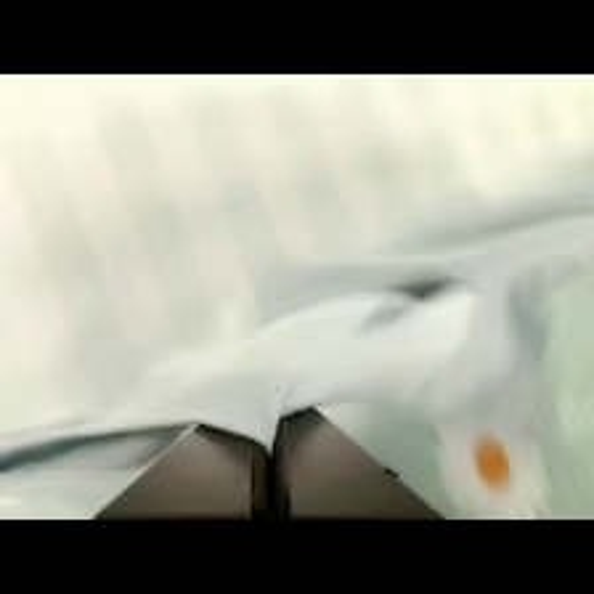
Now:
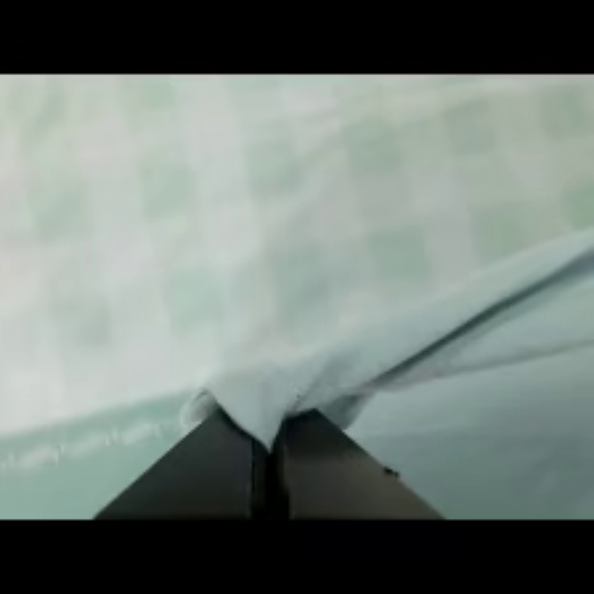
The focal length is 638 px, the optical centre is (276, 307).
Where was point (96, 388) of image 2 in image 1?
out of view
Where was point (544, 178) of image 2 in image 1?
[293, 232]
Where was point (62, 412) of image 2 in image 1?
out of view
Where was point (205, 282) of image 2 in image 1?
out of view
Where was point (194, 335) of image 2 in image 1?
out of view
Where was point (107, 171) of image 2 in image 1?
out of view
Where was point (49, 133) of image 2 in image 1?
out of view
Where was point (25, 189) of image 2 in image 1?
out of view
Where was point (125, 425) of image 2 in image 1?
out of view
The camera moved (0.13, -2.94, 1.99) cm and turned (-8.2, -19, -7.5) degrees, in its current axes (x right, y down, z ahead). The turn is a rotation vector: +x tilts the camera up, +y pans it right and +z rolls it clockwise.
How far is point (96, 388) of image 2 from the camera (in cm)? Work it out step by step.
Match in image 1: out of view, so can't triangulate
Depth by eye ≈ 44.2 cm
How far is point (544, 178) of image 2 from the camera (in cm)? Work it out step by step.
Match in image 1: (293, 232)
Lens distortion: small
With the camera's turn undone = (293, 232) rotated by (8.2, 19, 7.5) degrees = (536, 146)
Shift in y = 146 - 178 = -32 px
Pixels from centre = 146 - 307 = -161 px
Depth = (focal length * move down - pixels from centre * move ahead) / shift = (638 * (-2.94) - (-161) * 1.99) / (-32) = (-1875.72 - (-320.39)) / (-32) = -1555.33 / (-32) = 48.6 cm
